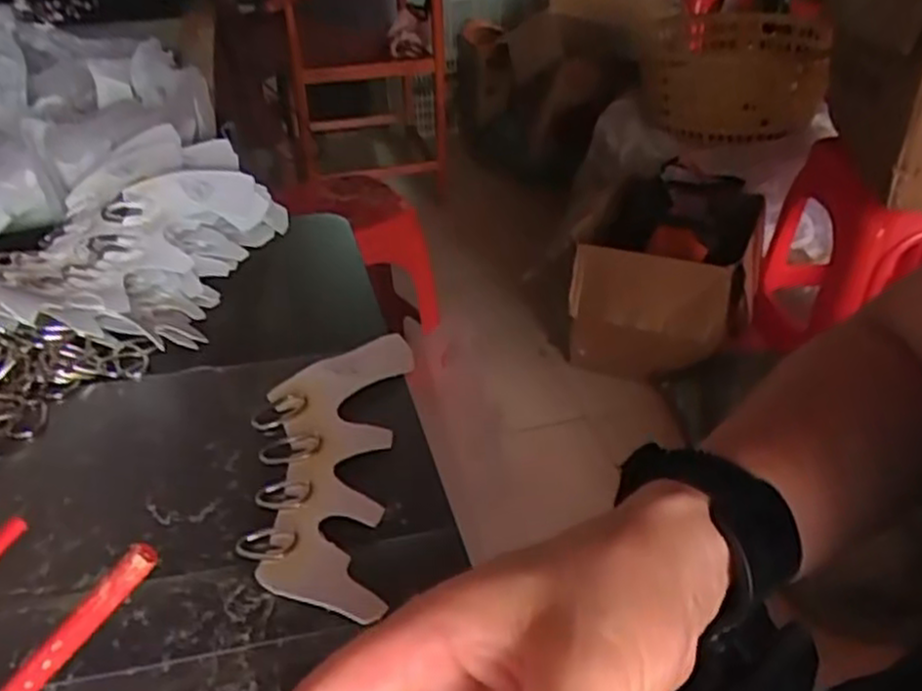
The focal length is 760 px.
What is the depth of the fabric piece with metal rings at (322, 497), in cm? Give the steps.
Endpoints: (386, 334), (357, 623)
Physical size ~ 15.4 cm
Size in the image = sqrt((386 - 357)**2 + (623 - 334)**2) = 290 px
Distance = focal length * physical size / size in the image = 760 * 15.4 / 290 = 40.4 cm
